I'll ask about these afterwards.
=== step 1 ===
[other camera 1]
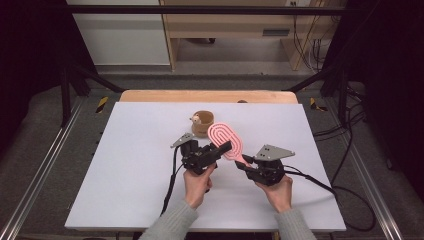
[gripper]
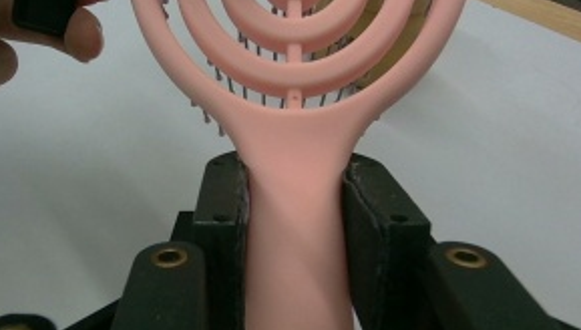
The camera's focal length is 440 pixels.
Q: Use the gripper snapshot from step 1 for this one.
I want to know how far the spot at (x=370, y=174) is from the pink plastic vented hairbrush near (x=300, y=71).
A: 27 mm.
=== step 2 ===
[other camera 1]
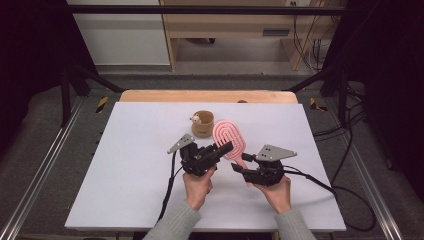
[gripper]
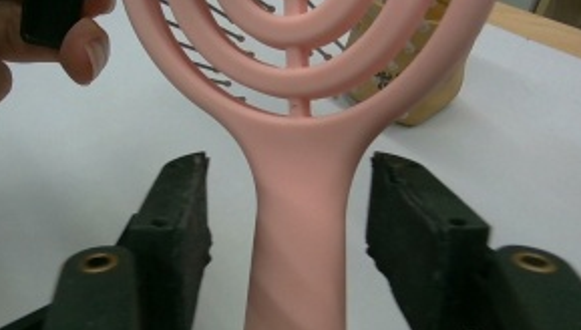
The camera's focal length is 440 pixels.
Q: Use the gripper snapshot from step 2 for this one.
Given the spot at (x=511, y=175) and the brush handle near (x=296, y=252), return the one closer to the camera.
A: The brush handle near (x=296, y=252).
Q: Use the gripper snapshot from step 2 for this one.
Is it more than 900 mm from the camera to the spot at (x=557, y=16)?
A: Yes.
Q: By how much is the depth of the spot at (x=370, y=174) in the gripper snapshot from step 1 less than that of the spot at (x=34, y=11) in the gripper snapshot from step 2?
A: 48 mm.
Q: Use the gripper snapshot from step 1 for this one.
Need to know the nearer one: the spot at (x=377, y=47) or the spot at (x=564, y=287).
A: The spot at (x=377, y=47).
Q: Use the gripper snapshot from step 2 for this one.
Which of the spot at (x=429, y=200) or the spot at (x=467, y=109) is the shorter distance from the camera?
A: The spot at (x=429, y=200).
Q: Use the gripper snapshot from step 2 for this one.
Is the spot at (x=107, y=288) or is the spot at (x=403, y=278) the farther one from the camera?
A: The spot at (x=403, y=278).
